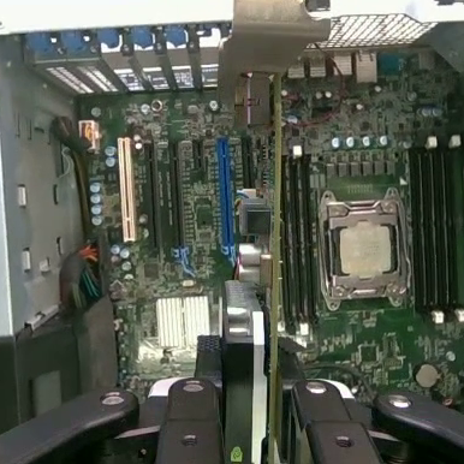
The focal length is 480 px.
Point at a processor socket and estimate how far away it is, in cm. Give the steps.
Pixel: (364, 260)
Edges: (361, 201), (366, 297)
Size in pixels = √((366 - 361)² + (297 - 201)²) = 96 px
Real size ≈ 8.2 cm
Depth = focal length · real size / size in pixels = 480 · 8.2 / 96 = 41.0 cm
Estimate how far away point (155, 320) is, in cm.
40.6
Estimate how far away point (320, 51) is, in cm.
37.1
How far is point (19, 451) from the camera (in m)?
0.080
